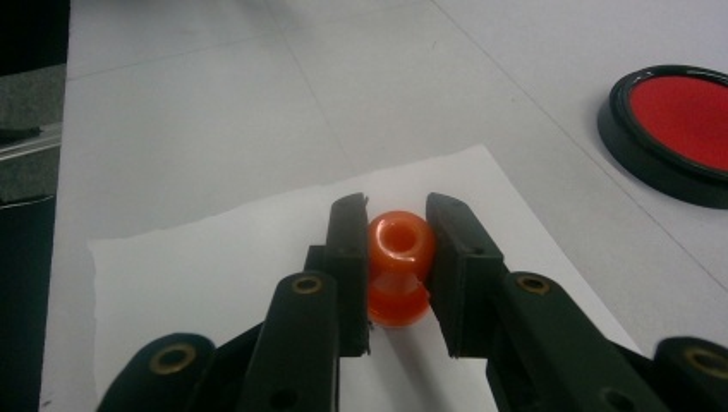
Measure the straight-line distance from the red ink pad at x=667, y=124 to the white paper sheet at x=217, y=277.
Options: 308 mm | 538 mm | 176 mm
176 mm
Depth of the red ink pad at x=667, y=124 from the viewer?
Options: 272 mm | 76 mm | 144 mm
144 mm
